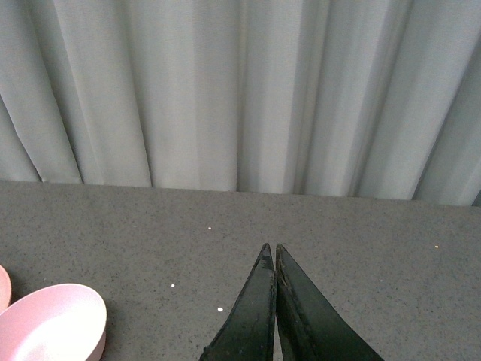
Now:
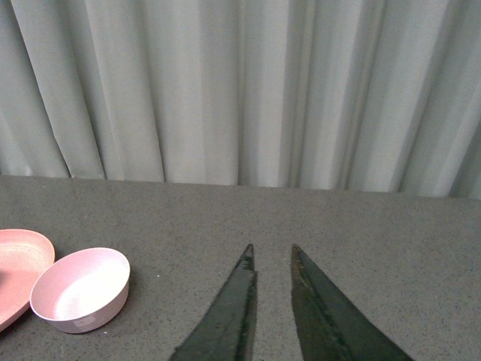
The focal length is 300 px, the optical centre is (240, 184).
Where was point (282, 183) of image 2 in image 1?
[287, 190]
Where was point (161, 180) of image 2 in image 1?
[147, 185]
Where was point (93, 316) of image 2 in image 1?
out of view
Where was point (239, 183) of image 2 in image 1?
[238, 189]
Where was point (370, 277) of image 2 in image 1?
[400, 312]
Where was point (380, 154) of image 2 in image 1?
[400, 157]
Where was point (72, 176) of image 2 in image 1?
[43, 179]
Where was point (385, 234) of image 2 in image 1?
[411, 254]
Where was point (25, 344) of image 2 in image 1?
out of view
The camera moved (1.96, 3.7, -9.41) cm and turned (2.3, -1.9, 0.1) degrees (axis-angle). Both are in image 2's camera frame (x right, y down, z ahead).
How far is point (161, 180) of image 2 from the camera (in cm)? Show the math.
Match in image 1: (147, 185)
Lens distortion: small
Without the rotation = (147, 185) rotated by (-2.3, 1.9, -0.1) degrees = (158, 197)
Parallax in y = 197 − 180 = 17 px
Pixels from centre = 197 − 184 = 13 px
Depth = (focal length × move down − pixels from centre × move ahead) ÷ parallax = (300 × 3.7 − 13 × (-9.41)) ÷ 17 = (1110 − (-122.33)) ÷ 17 = 1232.33 ÷ 17 = 72.5 cm
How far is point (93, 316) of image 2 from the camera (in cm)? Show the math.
Match in image 1: out of view, so can't triangulate
Depth ≈ 35.9 cm
